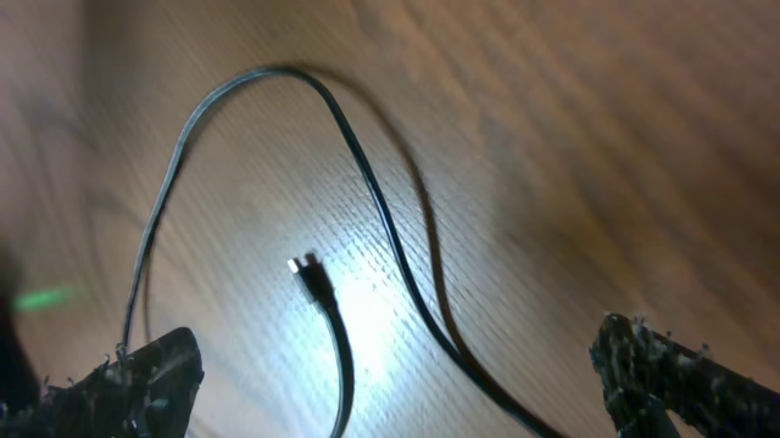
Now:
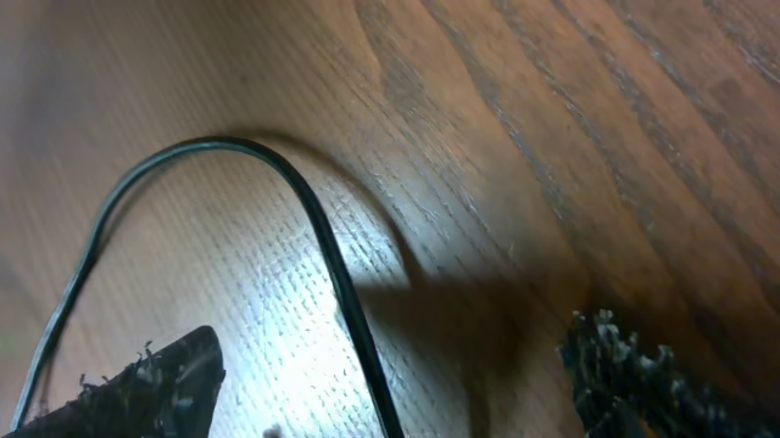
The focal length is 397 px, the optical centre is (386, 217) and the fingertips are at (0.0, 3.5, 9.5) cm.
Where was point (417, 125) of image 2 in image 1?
[381, 46]
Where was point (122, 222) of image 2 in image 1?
[197, 144]
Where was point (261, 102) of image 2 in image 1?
[286, 46]
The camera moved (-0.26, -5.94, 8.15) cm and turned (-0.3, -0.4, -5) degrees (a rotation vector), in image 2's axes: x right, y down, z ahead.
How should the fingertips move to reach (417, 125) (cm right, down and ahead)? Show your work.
In image 1: (381, 46)
Lens distortion: small
Without the rotation = (381, 46) rotated by (0.3, 0.4, 5) degrees = (399, 44)
Disparity in y = 44 - 125 = -81 px
Pixels from centre = 44 - 217 = -173 px
Depth = (focal length · move down - pixels from centre · move ahead) / disparity = (397 · (-5.94) - (-173) · 8.15) / (-81) = (-2358.18 - (-1409.95)) / (-81) = -948.23 / (-81) = 11.7 cm
Right of the camera = (x - centre x) · depth / focal length = (417 - 386) · 11.7 / 397 = 0.9 cm
Down from the camera = (y - centre y) · depth / focal length = (125 - 217) · 11.7 / 397 = -2.7 cm
From the fingertips = (right, down, depth) - fingertips = (0.9, -2.7, 11.7) - (0.0, 3.5, 9.5) = (0.9, -6.2, 2.2) cm
If I closed now, would that point be between the fingertips? no
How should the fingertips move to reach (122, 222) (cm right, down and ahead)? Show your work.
In image 1: (197, 144)
Lens distortion: small
Without the rotation = (197, 144) rotated by (0.3, 0.4, 5) degrees = (207, 126)
Disparity in y = 126 - 222 = -96 px
Pixels from centre = 126 - 217 = -91 px
Depth = (focal length · move down - pixels from centre · move ahead) / disparity = (397 · (-5.94) - (-91) · 8.15) / (-96) = (-2358.18 - (-741.65)) / (-96) = -1616.53 / (-96) = 16.8 cm
Right of the camera ≈ -11.3 cm
Down from the camera ≈ 0.2 cm
From the fingertips = (right, down, depth) - fingertips = (-11.3, 0.2, 16.8) - (0.0, 3.5, 9.5) = (-11.3, -3.3, 7.3) cm
If I closed now, would that point be between the fingertips? no
